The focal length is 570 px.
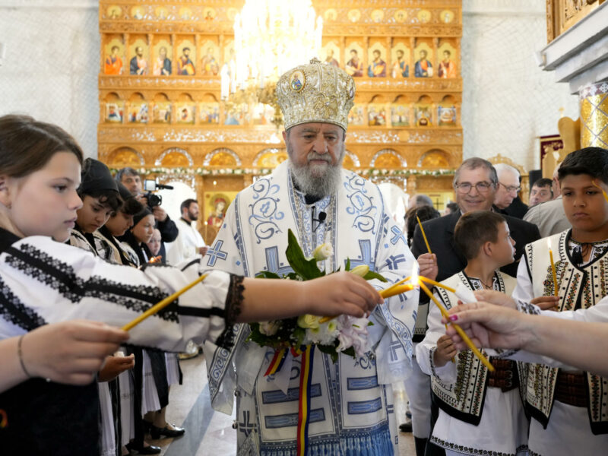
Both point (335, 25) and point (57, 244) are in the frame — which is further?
point (335, 25)

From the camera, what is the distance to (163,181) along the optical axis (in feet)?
39.8

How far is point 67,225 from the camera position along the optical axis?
135cm

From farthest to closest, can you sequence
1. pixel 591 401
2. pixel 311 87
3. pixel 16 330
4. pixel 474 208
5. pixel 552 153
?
pixel 552 153 > pixel 474 208 > pixel 311 87 > pixel 591 401 > pixel 16 330

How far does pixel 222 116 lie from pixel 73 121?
134 inches

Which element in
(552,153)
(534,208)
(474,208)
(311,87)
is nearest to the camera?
(311,87)

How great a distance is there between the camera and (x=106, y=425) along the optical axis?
2.68m

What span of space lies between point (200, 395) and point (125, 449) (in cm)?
190

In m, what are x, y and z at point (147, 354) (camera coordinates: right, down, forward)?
(-1.08, 0.87, 3.89)

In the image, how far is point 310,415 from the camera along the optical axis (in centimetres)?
214

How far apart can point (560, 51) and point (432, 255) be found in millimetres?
2494

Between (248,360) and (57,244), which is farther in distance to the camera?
(248,360)

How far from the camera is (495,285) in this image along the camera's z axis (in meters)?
2.70

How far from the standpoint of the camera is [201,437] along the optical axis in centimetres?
442

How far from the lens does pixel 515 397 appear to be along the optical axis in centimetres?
247

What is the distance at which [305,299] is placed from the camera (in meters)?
1.28

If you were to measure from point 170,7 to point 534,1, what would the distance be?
26.7 feet

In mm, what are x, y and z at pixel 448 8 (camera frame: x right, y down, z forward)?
(3168, -4823, 12438)

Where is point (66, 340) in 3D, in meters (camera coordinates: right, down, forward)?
(-0.44, 0.21, 1.04)

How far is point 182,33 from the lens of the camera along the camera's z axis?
1227 centimetres

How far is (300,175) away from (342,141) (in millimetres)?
336

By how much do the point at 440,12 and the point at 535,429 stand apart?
38.6 feet

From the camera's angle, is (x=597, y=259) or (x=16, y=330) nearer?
(x=16, y=330)
